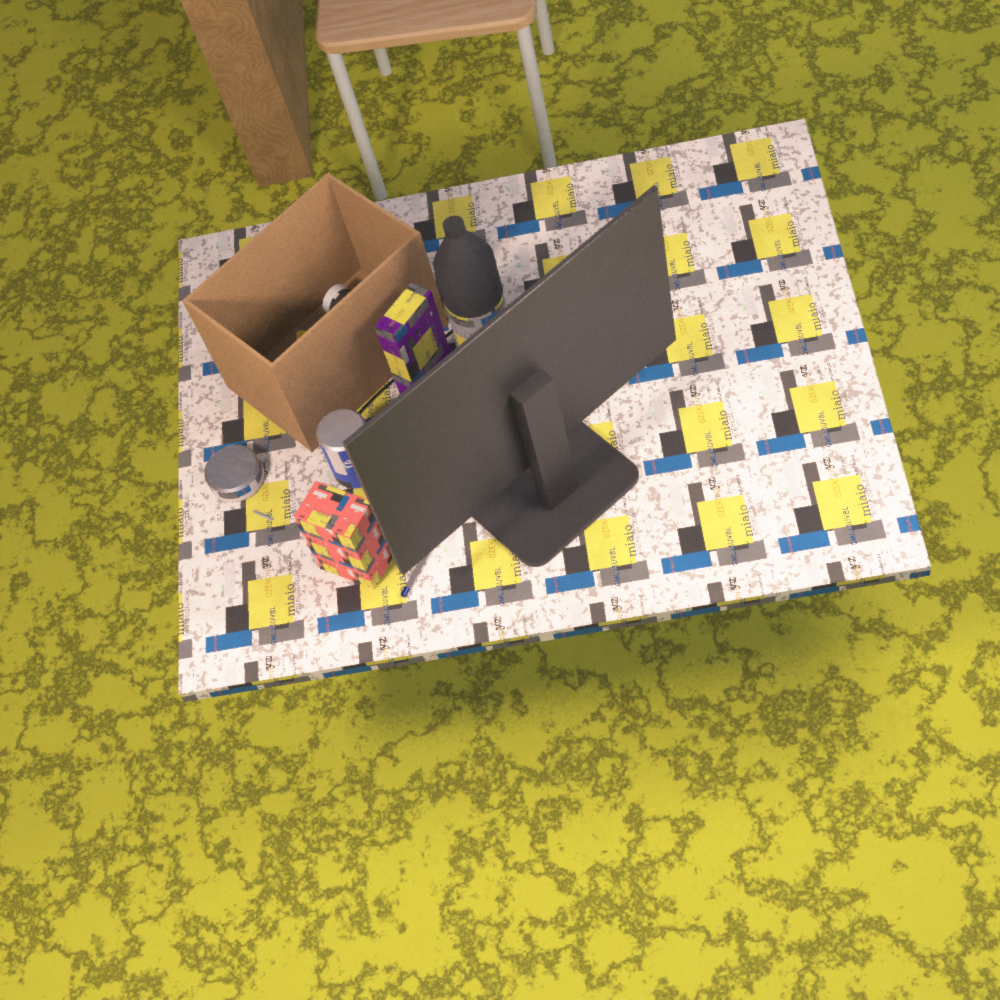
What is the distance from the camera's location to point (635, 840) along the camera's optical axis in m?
2.795

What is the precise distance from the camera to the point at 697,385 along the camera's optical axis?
246.1 centimetres

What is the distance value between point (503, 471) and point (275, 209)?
1.614 m

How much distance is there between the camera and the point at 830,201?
3.438 meters

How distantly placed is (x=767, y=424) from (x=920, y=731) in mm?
723

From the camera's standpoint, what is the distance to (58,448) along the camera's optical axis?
3.432 metres

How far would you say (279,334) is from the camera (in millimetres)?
2619

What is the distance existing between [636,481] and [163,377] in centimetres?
144.2

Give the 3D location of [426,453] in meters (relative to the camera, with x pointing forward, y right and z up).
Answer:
(2.114, -0.093, 0.059)

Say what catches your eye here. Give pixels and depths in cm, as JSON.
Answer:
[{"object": "can", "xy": [234, 473], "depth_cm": 247.2}, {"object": "monitor", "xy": [525, 406], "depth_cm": 215.8}]

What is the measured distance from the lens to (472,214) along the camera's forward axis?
2.708m

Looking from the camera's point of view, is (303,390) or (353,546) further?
(303,390)

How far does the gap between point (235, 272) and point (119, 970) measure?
122.0 centimetres

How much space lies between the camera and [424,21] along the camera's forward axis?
3.247 meters

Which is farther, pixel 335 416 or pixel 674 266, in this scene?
pixel 674 266

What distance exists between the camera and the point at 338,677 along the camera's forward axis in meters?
3.048

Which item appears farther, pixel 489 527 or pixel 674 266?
pixel 674 266

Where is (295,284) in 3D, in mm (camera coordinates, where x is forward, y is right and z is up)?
(2582, -318, 335)
